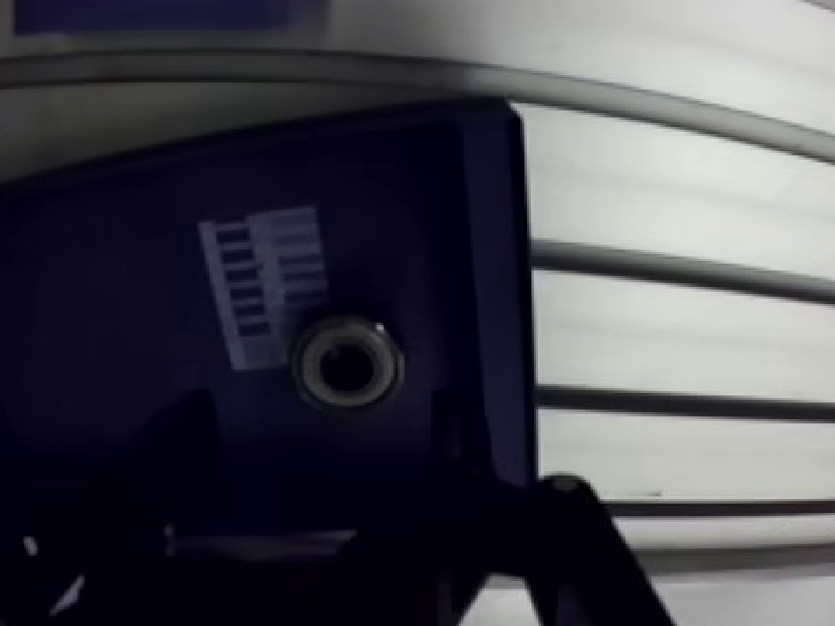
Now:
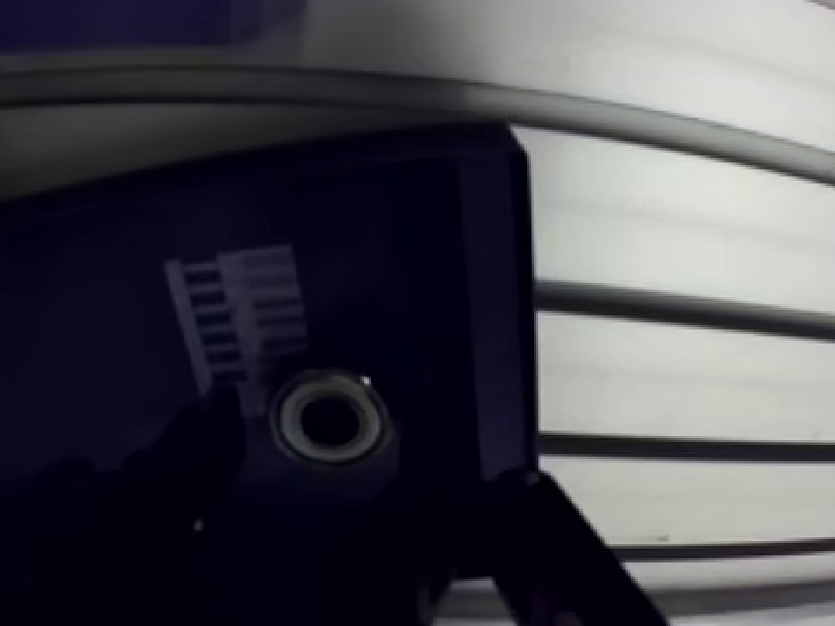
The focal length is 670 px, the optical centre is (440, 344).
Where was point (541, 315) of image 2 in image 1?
[538, 273]
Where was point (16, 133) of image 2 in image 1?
[63, 108]
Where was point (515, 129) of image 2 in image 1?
[513, 104]
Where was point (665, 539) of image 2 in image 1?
[658, 495]
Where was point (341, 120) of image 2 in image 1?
[360, 97]
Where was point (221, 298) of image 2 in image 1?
[250, 255]
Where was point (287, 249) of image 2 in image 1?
[311, 211]
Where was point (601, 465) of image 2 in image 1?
[595, 418]
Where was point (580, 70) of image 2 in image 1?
[569, 53]
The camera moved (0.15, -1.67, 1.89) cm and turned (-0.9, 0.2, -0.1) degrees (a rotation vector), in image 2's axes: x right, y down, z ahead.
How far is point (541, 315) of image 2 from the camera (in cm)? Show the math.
Same point in image 1: (538, 273)
Lens distortion: small
Without the rotation = (538, 273) rotated by (0.9, -0.2, 0.1) degrees = (536, 263)
Disparity in y = 263 - 315 = -52 px
Pixels from centre = 263 - 344 = -81 px
Depth = (focal length * move down - pixels from centre * move ahead) / disparity = (670 * (-1.67) - (-81) * 1.89) / (-52) = (-1118.9 - (-153.09)) / (-52) = -965.81 / (-52) = 18.6 cm
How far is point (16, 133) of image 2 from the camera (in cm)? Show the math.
Same point in image 1: (63, 108)
Lens distortion: too large to triangulate
Depth by eye: about 15.1 cm
